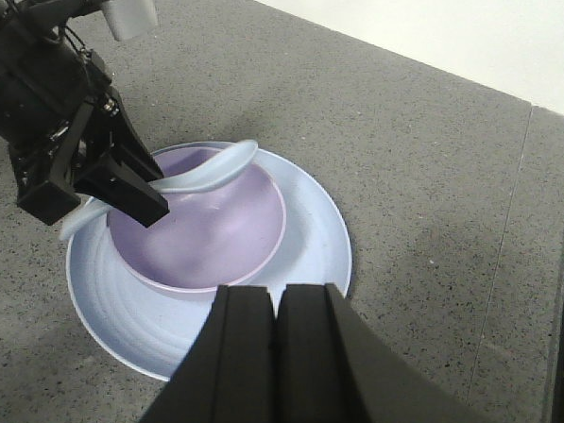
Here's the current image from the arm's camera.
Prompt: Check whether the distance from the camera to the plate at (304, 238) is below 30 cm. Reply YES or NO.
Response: NO

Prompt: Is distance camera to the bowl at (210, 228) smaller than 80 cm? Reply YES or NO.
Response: YES

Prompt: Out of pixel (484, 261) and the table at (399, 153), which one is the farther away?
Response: the table at (399, 153)

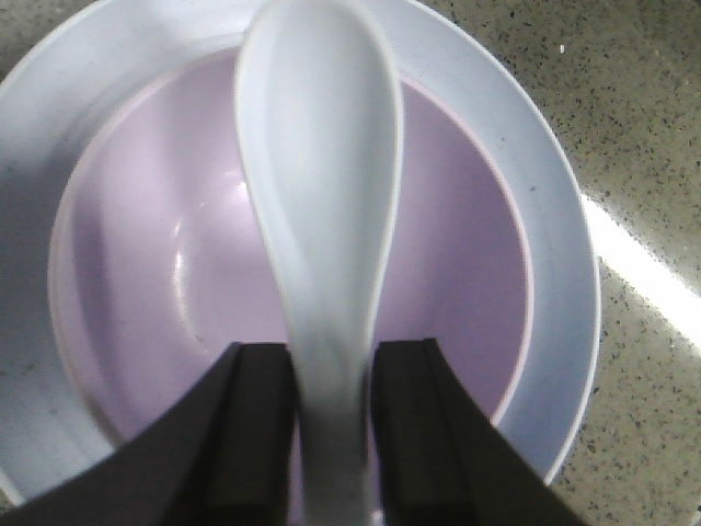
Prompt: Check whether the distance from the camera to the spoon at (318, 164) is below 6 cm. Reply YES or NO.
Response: NO

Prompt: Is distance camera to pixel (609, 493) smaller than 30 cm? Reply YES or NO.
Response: YES

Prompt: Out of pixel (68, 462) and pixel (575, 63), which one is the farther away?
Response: pixel (575, 63)

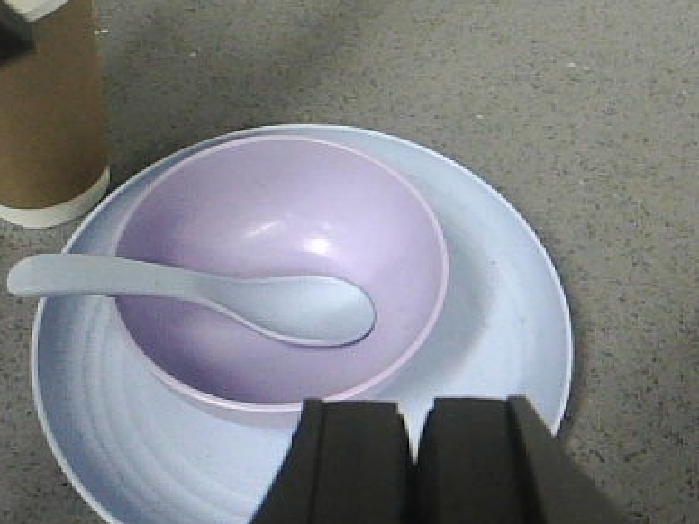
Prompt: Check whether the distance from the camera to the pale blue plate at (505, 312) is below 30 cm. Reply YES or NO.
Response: NO

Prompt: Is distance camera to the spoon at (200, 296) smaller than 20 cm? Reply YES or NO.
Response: NO

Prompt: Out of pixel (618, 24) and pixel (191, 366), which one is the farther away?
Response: pixel (618, 24)

